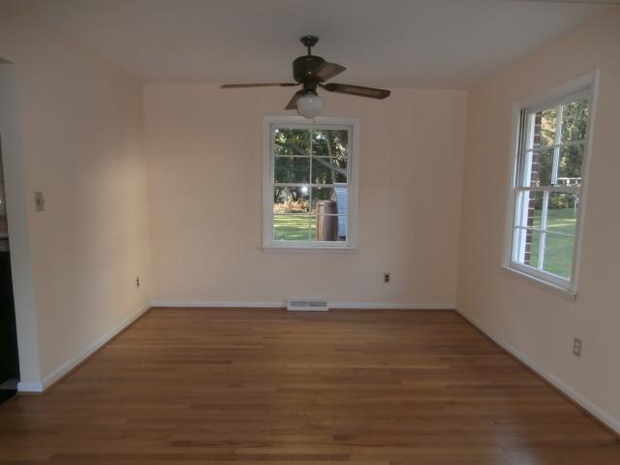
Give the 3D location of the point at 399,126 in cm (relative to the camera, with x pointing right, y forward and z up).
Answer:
(100, 402, 118)

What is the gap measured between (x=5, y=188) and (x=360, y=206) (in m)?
3.09

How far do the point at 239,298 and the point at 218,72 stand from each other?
95.7 inches

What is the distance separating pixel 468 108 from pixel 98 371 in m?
4.29

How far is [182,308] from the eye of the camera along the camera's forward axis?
4156 mm

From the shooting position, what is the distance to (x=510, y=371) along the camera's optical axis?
2.81 metres

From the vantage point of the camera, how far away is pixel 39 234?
2406 mm

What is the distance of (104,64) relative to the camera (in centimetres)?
314

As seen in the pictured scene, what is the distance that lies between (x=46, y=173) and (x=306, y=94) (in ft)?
6.08

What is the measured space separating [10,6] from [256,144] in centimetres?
223

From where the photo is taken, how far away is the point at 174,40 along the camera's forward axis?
2.71m

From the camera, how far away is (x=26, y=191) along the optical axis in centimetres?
230

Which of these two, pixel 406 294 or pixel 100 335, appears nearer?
pixel 100 335

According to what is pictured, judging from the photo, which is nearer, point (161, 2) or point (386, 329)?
point (161, 2)

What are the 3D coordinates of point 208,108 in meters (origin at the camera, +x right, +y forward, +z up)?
(-1.10, 3.92, 1.35)

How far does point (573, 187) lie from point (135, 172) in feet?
12.7

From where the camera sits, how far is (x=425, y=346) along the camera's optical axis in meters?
3.27

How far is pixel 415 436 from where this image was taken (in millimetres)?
2045

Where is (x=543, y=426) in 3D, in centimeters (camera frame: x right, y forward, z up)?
(139, 215, -116)

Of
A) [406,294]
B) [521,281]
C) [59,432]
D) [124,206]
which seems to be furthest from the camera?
[406,294]

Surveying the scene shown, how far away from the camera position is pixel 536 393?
251 centimetres

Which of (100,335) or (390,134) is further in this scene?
(390,134)

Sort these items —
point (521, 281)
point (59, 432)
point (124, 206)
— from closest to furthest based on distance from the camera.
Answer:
point (59, 432) → point (521, 281) → point (124, 206)
